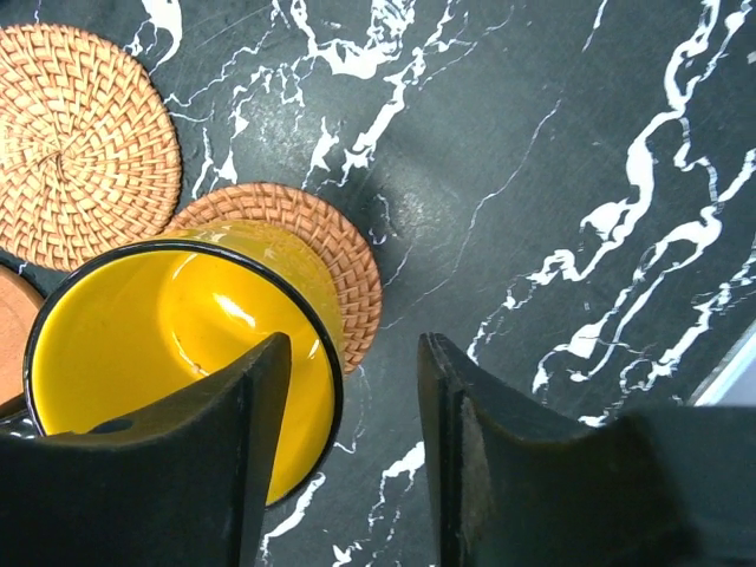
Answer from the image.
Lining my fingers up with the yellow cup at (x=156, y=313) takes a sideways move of 8 centimeters left.
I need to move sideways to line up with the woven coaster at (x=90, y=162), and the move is 11 centimeters left.
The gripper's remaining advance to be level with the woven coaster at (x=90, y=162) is 8 centimeters.
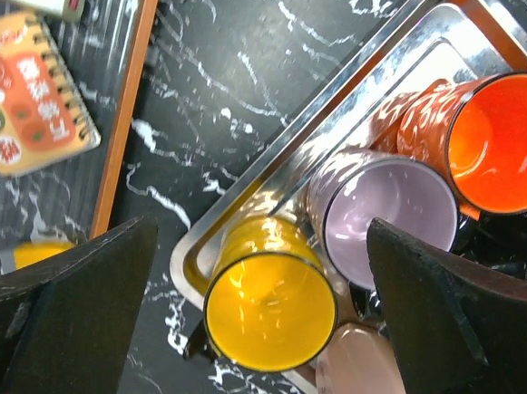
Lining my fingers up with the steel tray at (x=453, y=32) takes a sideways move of 15 centimeters right.
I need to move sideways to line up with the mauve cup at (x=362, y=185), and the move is 9 centimeters right.
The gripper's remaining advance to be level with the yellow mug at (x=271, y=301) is 4 centimeters.
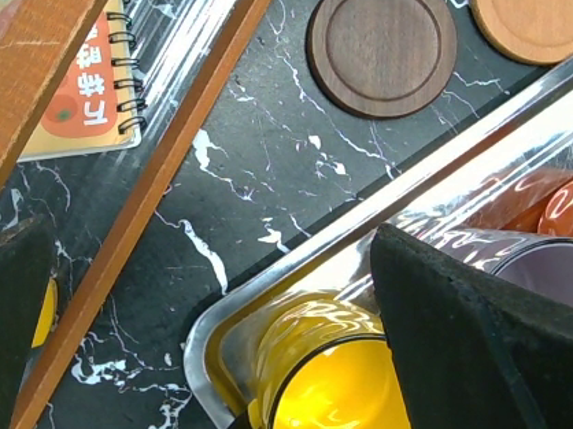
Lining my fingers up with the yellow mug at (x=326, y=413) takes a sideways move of 7 centimeters right.
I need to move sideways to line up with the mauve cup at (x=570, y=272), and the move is 17 centimeters right.
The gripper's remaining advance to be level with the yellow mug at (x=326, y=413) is 1 centimeter.
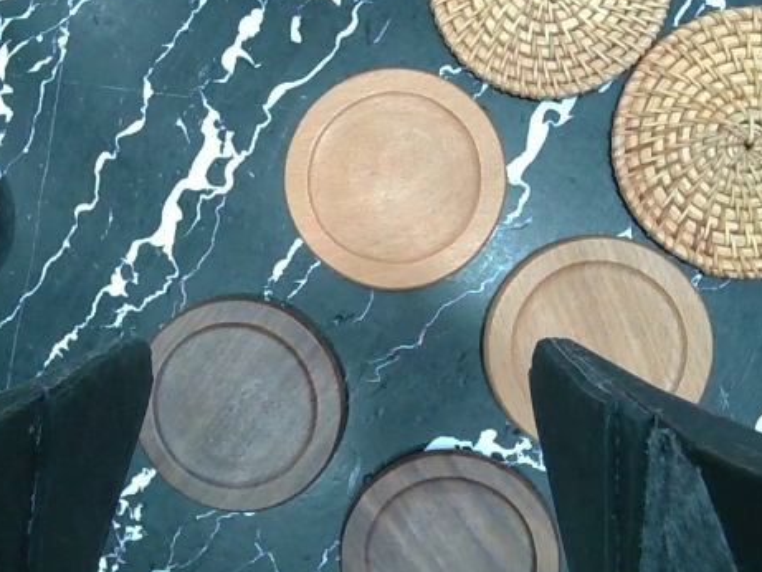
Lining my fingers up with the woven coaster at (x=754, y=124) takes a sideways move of 16 centimeters right.
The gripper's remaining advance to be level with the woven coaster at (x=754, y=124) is 12 centimeters.
